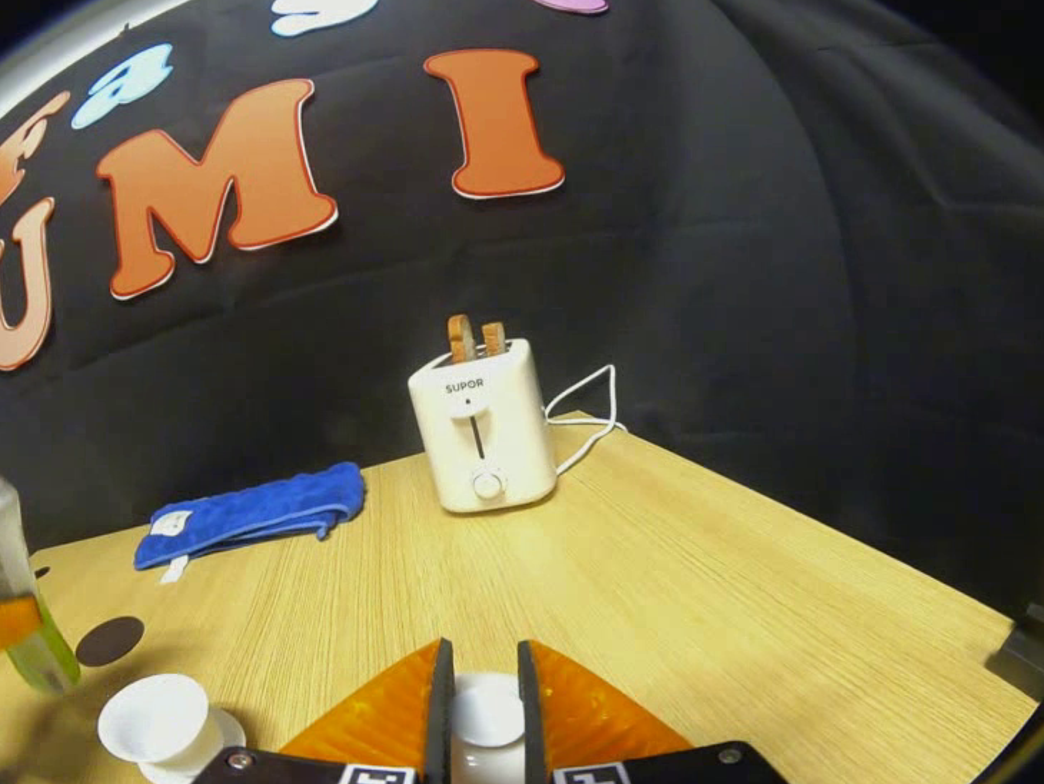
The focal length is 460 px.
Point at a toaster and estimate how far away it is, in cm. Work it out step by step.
Location: (481, 424)
Opposite edges: (423, 443), (543, 415)
Size in pixels = sqrt((543 - 423)**2 + (443 - 415)**2) = 123 px
Actual size ~ 12.2 cm
Depth = focal length * actual size / size in pixels = 460 * 12.2 / 123 = 45.6 cm
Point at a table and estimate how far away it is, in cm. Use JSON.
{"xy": [704, 591], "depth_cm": 26.0}
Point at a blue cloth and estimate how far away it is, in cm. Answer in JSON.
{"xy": [256, 508], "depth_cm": 56.5}
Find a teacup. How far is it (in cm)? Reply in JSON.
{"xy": [158, 723], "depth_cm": 14.9}
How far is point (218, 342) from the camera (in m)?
0.581
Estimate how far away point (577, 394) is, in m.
0.709
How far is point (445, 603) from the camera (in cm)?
33.1
